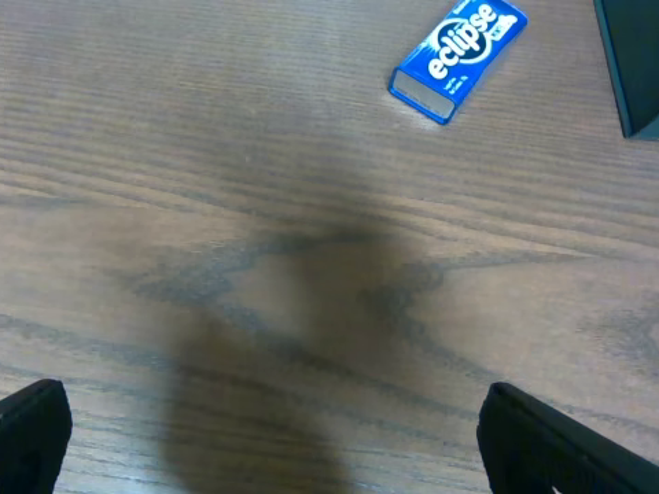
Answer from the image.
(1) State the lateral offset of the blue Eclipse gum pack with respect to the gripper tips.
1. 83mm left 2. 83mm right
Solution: 2. 83mm right
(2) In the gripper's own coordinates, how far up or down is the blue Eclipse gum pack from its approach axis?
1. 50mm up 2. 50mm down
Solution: 1. 50mm up
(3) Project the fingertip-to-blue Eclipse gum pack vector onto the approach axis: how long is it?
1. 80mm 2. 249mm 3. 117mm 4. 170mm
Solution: 4. 170mm
